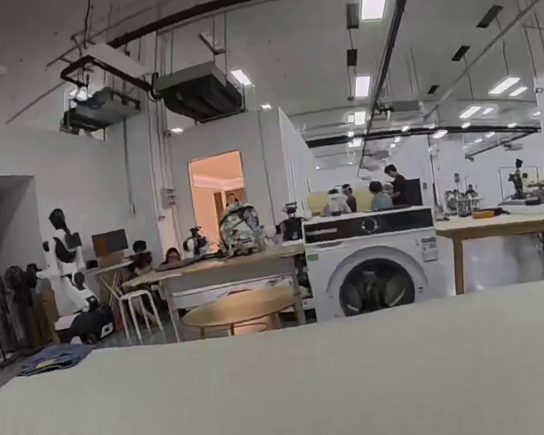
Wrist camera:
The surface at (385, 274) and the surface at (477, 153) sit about 7.46 meters from each other.
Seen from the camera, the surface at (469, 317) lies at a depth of 0.70 meters.
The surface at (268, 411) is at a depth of 0.52 meters.
